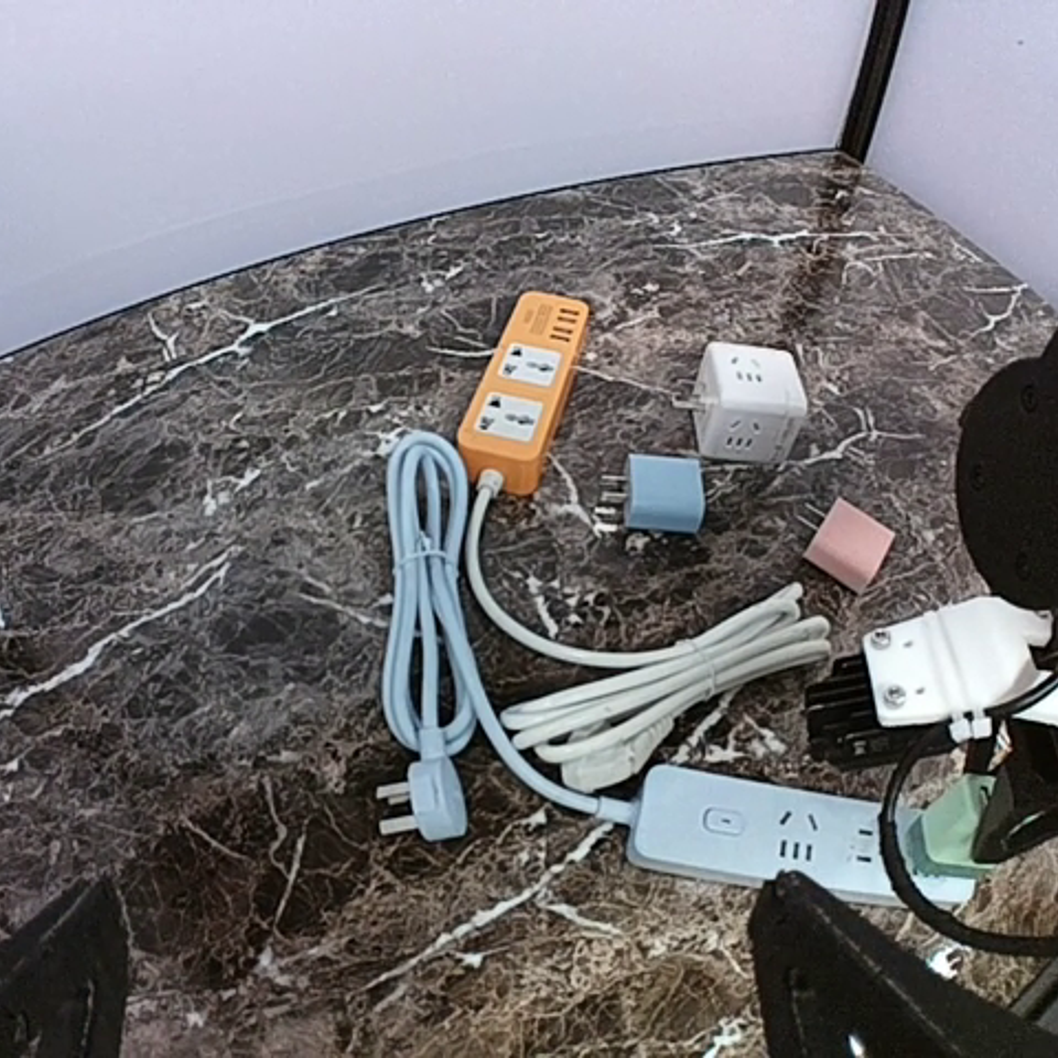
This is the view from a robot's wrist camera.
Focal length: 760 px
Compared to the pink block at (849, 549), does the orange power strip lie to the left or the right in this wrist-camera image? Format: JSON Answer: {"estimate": "left"}
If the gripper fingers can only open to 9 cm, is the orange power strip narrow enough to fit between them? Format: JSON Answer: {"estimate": true}
